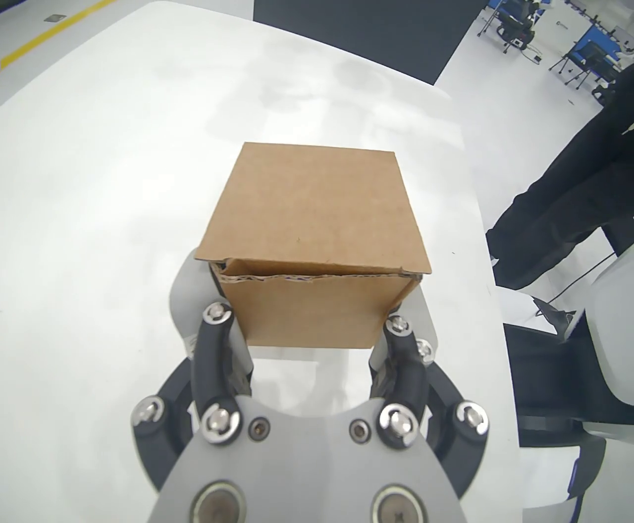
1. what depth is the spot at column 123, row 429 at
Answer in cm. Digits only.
14.1
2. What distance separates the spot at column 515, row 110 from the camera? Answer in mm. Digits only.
2370
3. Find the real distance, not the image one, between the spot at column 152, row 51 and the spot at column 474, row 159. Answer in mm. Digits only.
2043
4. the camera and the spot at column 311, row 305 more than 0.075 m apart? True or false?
True.
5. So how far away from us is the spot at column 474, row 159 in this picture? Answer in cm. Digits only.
167.8
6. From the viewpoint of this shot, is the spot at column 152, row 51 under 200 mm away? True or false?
False.
